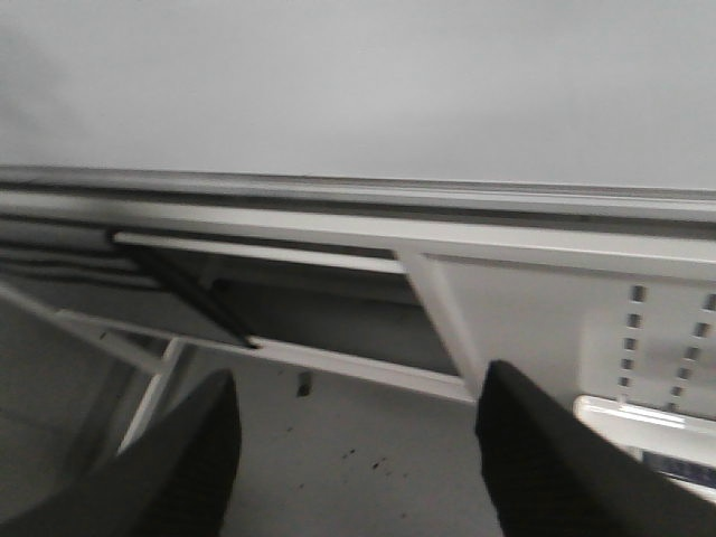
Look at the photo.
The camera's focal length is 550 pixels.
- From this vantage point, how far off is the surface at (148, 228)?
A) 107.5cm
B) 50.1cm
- B
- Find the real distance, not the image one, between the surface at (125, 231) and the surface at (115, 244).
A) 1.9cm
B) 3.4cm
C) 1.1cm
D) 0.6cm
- B
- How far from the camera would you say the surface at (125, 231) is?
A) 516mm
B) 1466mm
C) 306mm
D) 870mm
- A
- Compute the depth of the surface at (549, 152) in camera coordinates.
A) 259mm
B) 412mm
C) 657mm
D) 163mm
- A
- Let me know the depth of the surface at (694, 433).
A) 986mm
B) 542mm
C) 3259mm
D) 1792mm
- B
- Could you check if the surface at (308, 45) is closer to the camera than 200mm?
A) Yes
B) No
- B
